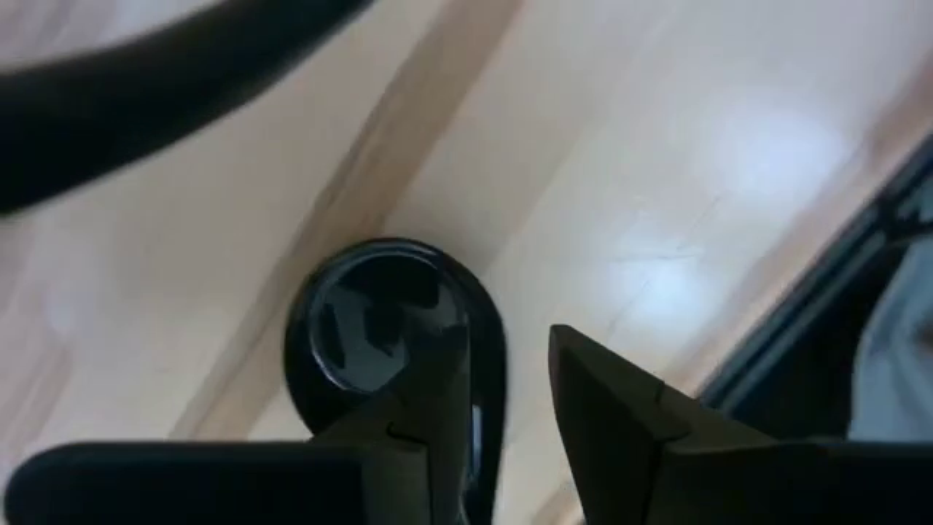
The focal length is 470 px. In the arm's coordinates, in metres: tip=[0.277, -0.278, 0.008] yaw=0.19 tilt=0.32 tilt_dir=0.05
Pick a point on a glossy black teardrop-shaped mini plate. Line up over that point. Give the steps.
Glossy black teardrop-shaped mini plate: pixel (394, 343)
Where the gripper would land: (490, 319)
Error right in the picture ≈ -0.025 m
Error up in the picture ≈ -0.002 m
Picture right, in the arm's axes = (cos(yaw), sin(yaw)) = (cos(0.19), sin(0.19)) = (0.982, 0.189)
Picture up, in the arm's axes = (-sin(yaw), cos(yaw)) = (-0.189, 0.982)
Move = error right × picture right + error up × picture up = -0.025 × (0.982, 0.189) + (-0.002) × (-0.189, 0.982) = (-0.024, -0.007) m
Target = tip + move = (0.277, -0.278) + (-0.024, -0.007) = (0.253, -0.285) m
Length of the move = √((-0.024)² + (-0.007)²) = 0.025 m
Lined up already (within 0.02 m)? 0.025 ≥ 0.02, so no
